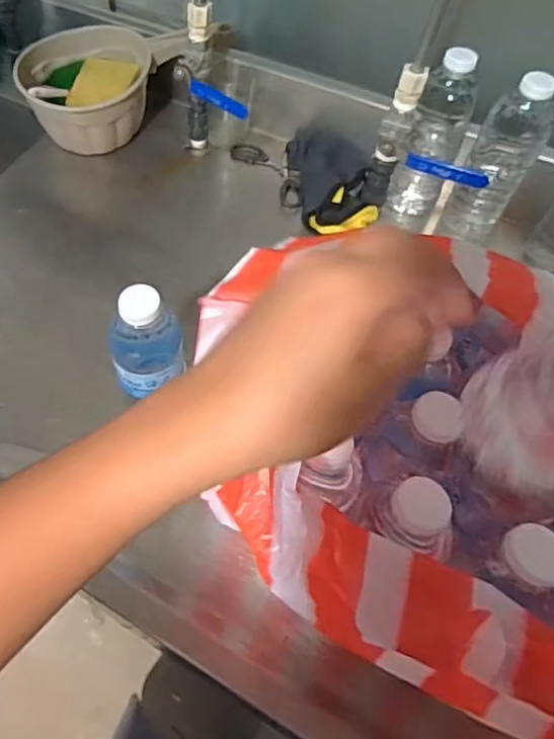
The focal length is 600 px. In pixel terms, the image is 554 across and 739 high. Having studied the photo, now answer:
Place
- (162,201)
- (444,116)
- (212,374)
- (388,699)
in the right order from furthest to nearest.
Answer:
(162,201) → (444,116) → (388,699) → (212,374)

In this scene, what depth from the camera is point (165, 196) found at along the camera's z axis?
774 mm

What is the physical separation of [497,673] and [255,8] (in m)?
0.777

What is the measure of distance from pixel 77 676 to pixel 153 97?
3.593ft

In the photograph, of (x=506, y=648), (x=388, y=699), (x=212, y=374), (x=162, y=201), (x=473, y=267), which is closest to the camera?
(x=212, y=374)

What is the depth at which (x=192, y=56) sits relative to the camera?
65.2 centimetres

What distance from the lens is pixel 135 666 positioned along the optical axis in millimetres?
1265

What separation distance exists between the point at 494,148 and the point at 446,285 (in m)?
0.488

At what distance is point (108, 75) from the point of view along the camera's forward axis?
732mm

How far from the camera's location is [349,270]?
0.228 metres

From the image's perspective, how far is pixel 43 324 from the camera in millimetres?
673

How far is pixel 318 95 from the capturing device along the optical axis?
764mm

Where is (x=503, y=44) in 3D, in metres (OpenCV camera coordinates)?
(0.316, -0.460, 0.837)

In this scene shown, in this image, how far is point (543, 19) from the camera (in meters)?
0.818

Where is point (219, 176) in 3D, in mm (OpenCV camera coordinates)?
(-82, -273, 814)

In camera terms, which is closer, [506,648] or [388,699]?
[506,648]

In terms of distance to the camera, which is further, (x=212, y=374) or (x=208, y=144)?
(x=208, y=144)

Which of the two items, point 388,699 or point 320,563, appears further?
point 388,699

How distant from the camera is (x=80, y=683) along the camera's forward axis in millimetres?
1248

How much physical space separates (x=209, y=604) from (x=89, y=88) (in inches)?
24.00

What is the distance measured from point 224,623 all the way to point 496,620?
27.1cm

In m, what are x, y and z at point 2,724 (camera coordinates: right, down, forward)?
(-0.522, 0.650, 1.197)
